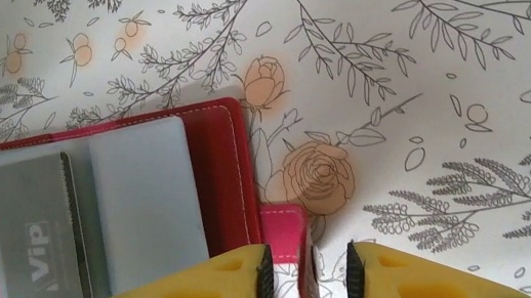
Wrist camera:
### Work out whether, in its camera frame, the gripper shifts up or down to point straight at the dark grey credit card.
Camera frame says down.

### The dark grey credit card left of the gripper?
Yes.

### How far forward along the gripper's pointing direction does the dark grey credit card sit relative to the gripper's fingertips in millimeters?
I'd say 57 millimeters.

